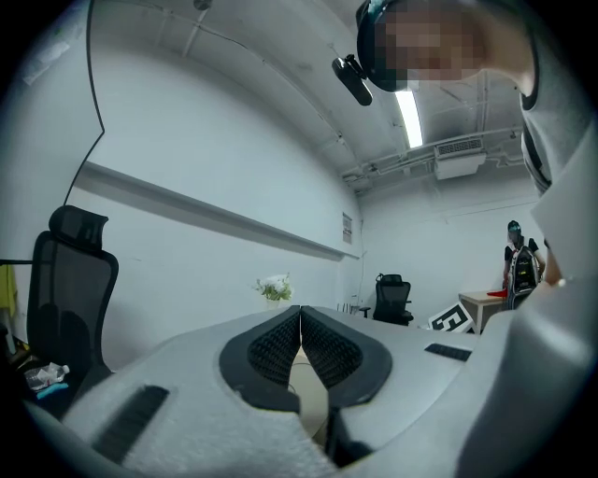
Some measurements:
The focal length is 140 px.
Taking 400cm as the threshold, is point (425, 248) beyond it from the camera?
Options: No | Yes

No

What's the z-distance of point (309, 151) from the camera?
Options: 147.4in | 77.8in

77.8in

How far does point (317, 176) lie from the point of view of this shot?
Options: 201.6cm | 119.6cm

201.6cm

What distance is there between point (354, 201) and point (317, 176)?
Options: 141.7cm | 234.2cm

141.7cm

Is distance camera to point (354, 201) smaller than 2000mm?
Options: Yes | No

No

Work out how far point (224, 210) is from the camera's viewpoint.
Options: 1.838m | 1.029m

1.029m

